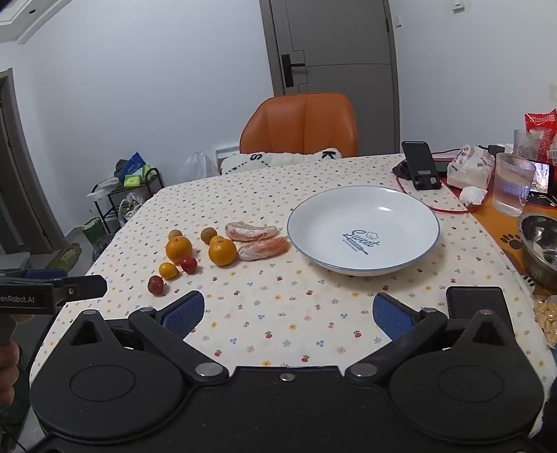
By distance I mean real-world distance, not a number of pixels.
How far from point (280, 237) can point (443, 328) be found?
31.1 centimetres

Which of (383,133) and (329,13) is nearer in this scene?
(329,13)

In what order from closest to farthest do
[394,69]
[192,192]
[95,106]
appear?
[192,192] → [394,69] → [95,106]

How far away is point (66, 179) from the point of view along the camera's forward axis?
78.56 inches

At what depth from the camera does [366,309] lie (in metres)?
0.264

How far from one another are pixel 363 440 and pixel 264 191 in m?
0.548

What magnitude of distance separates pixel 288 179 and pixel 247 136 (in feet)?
1.617

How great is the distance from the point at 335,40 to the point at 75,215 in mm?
2917

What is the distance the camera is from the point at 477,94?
2.531 feet

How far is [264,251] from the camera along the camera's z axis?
14.29 inches

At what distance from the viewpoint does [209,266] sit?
1.222ft

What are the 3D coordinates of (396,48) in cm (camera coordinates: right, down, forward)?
(81.4, -125.6, 139.6)

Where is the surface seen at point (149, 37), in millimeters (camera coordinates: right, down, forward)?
(-971, -1401, 1411)

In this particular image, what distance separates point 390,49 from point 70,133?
2.754m

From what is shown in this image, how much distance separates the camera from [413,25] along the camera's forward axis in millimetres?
1066

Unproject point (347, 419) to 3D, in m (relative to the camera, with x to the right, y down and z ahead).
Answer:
(0.013, 0.038, 0.040)

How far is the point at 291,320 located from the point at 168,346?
221 millimetres

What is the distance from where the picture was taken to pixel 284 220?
446mm

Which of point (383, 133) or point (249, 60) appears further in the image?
point (383, 133)

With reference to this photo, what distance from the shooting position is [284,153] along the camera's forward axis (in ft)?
3.106

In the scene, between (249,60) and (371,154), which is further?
(371,154)

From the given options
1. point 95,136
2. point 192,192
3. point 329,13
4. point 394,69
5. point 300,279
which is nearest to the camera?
point 300,279

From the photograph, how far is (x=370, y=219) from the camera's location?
0.397m
